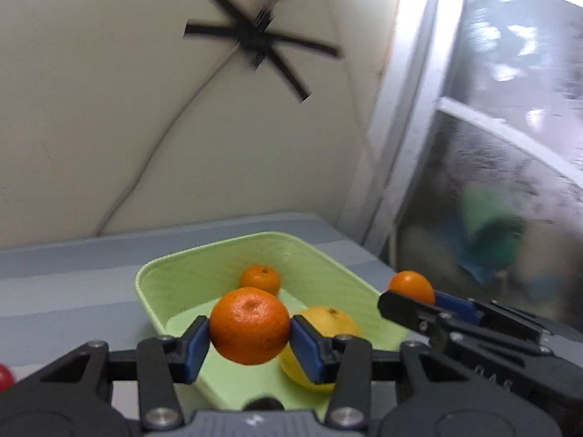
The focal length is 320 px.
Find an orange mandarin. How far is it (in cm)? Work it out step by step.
Pixel: (249, 325)
Edges: (209, 325), (289, 327)
Size in the image = √((289 − 209)² + (327 − 325)²) = 80 px
Physical size ≈ 3.5 cm
Depth = focal length × physical size ÷ size in the image = 320 × 3.5 ÷ 80 = 14.0 cm
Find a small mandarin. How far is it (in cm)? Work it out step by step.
Pixel: (260, 279)
Edges: (242, 274), (280, 283)
Size in the image = √((280 − 242)² + (283 − 274)²) = 39 px
Physical size ≈ 3.7 cm
Depth = focal length × physical size ÷ size in the image = 320 × 3.7 ÷ 39 = 30.4 cm
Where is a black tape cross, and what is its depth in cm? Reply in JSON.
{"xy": [258, 41], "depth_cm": 31.5}
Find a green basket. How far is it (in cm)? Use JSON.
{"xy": [154, 281], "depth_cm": 24.1}
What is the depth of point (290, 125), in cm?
41.6
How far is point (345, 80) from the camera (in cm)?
41.3
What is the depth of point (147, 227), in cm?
40.0
